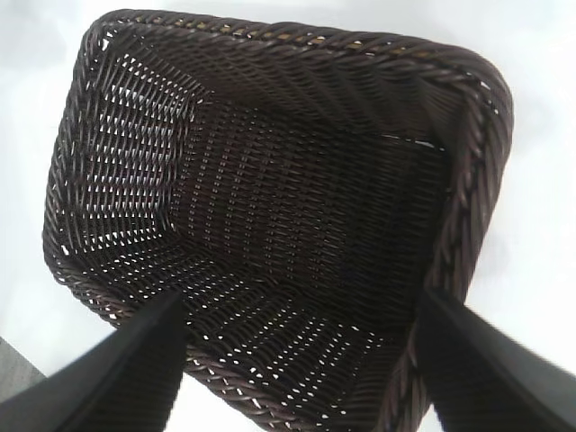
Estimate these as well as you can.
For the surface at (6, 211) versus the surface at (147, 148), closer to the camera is the surface at (147, 148).
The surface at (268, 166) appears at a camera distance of 35.2 centimetres.
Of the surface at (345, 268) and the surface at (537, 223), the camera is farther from the surface at (345, 268).
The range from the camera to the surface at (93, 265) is 33.3 centimetres.
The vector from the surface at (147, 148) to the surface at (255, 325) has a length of 17.4 centimetres.
